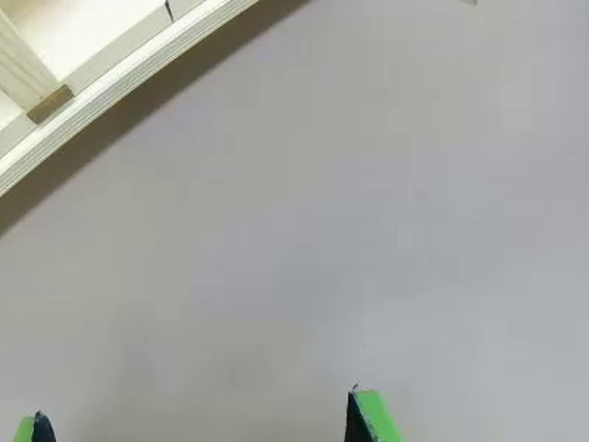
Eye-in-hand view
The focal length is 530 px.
| the spot at 416,284 distance from lens | 24.6 cm |
| dist the spot at 307,325 to the spot at 290,279 | 2.2 cm |
| est. distance the spot at 191,181 to the spot at 272,298 | 6.8 cm |
| camera depth of the spot at 504,179 | 25.7 cm |
| spatial distance the spot at 22,80 to the spot at 504,179 | 22.4 cm |
